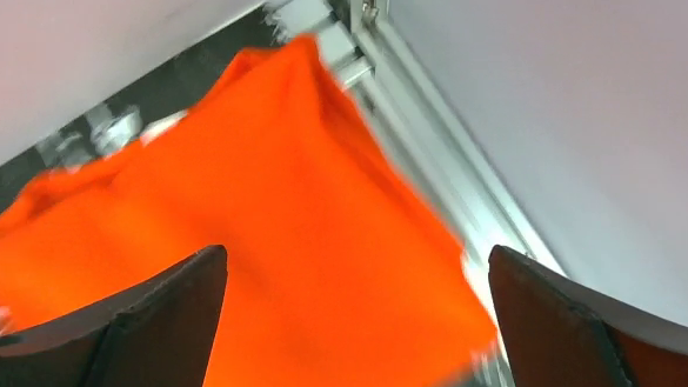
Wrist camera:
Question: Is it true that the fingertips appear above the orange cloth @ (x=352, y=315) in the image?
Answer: yes

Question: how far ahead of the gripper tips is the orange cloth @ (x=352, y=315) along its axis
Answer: roughly 3.6 cm

